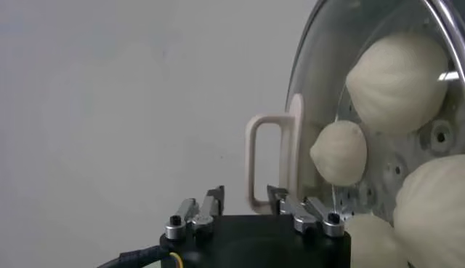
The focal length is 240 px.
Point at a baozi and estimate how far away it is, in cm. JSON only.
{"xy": [396, 73], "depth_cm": 17.1}
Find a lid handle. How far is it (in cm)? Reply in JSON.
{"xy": [260, 162], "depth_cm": 55.1}
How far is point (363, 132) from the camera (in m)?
0.262
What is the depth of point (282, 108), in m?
0.529
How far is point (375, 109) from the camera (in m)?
0.184
